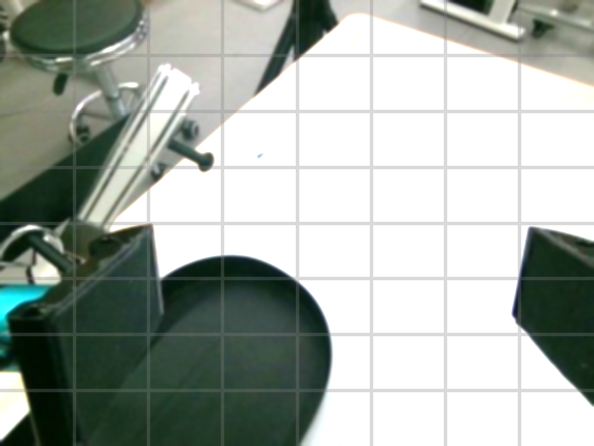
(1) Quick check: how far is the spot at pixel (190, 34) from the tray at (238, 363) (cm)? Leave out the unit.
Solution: 181.6
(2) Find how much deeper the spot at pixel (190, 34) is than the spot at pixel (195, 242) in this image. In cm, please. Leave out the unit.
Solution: 142.4
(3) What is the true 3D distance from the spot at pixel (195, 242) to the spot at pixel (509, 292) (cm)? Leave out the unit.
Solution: 27.6
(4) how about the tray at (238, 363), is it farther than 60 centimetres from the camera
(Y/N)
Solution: N
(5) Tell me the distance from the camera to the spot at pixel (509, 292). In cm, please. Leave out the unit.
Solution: 34.1
